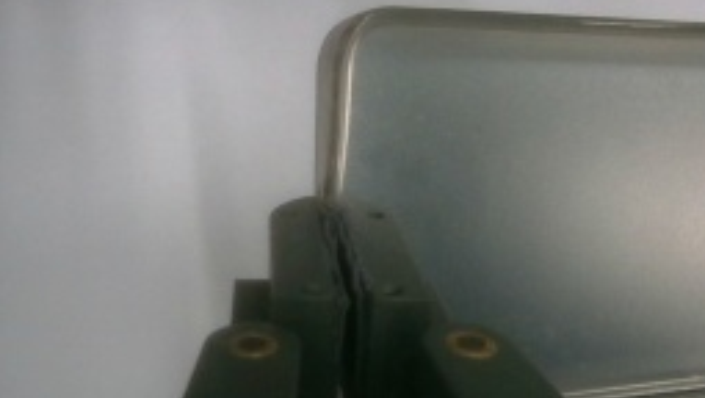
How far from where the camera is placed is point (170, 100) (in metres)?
0.189

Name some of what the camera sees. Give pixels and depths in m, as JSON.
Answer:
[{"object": "case", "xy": [573, 181], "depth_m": 0.172}]

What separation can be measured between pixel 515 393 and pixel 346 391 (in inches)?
0.96

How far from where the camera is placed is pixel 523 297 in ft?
0.551

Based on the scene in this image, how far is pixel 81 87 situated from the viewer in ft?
0.610

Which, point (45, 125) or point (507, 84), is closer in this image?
point (507, 84)

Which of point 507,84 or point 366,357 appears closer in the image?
point 366,357

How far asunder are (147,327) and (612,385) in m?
0.132

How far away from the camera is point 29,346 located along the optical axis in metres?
0.163

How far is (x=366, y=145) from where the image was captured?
0.145 meters

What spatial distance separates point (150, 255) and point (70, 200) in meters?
0.031

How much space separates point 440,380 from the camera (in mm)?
68

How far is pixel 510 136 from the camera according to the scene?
0.162 meters

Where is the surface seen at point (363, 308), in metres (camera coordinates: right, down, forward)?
(0.001, 0.014, 0.080)

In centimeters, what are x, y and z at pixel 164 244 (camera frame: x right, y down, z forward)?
(-5.7, 1.4, 17.6)

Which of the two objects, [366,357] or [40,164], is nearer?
[366,357]

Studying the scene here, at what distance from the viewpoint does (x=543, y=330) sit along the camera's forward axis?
170mm

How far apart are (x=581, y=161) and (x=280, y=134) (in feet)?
0.285
